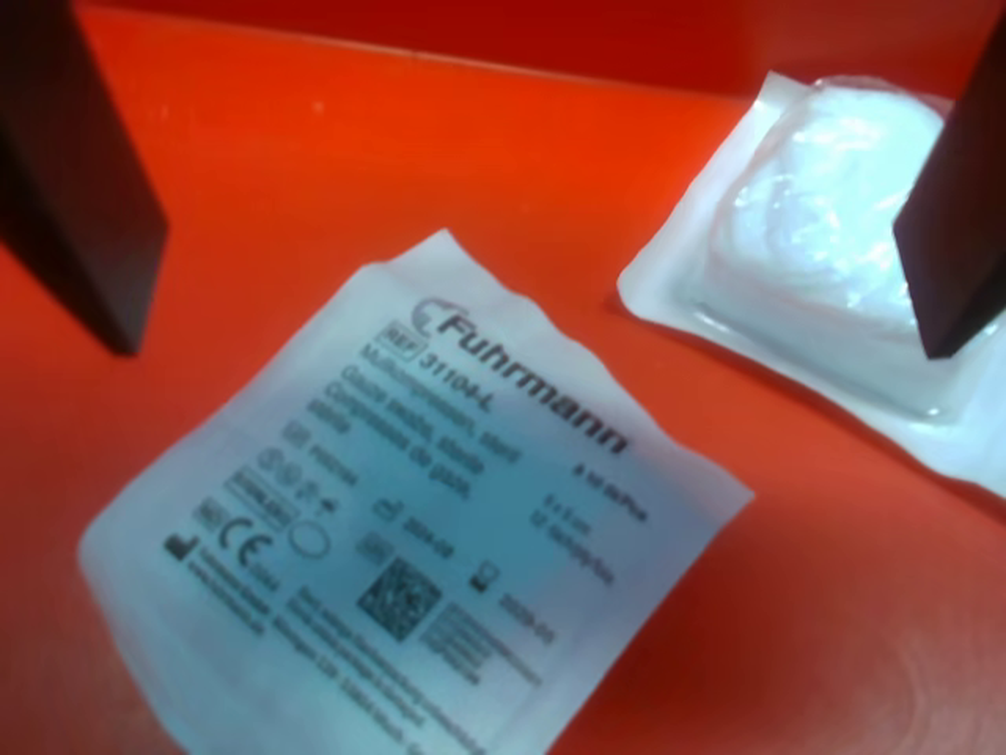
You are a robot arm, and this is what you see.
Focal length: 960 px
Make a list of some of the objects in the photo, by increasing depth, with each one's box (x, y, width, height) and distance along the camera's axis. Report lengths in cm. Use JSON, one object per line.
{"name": "white gauze packet", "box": [80, 231, 670, 524], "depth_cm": 13.4}
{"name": "white gauze packet", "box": [619, 74, 387, 420], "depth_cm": 16.8}

